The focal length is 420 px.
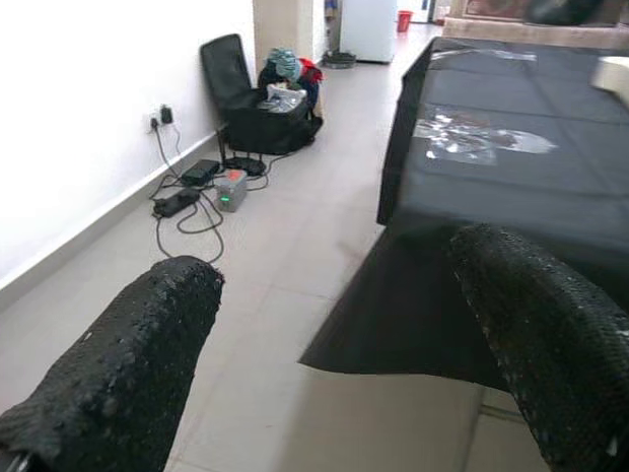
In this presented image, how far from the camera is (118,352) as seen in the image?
2.43 inches

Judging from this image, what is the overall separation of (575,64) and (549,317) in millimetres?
941

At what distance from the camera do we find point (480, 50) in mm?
852

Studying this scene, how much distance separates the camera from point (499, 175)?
1.302 ft

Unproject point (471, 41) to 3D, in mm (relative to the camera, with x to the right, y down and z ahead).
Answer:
(337, -421, 884)

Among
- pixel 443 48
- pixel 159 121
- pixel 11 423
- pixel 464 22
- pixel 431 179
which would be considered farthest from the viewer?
pixel 159 121

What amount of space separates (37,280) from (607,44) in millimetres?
1735

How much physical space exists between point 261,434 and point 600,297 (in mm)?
892

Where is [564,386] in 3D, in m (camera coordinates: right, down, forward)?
(0.039, 0.024, 0.065)

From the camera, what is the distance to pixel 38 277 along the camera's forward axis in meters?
1.18

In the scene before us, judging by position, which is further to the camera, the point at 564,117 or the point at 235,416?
the point at 235,416

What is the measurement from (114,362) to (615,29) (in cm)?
146.9

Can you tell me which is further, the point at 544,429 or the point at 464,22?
the point at 464,22

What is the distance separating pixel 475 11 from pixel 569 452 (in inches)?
55.78

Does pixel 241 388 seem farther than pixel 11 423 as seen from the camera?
Yes

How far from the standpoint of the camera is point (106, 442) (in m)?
0.06

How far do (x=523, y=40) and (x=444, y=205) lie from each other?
1.12 metres

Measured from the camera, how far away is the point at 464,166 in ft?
1.35

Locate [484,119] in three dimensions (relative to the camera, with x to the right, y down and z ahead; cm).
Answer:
(21.8, -15.1, 53.0)

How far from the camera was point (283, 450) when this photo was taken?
32.56 inches

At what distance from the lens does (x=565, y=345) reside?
0.216 ft

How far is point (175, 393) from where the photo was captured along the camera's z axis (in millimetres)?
75

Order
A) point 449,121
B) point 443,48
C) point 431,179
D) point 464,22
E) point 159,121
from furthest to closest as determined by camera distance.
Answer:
1. point 159,121
2. point 464,22
3. point 443,48
4. point 449,121
5. point 431,179
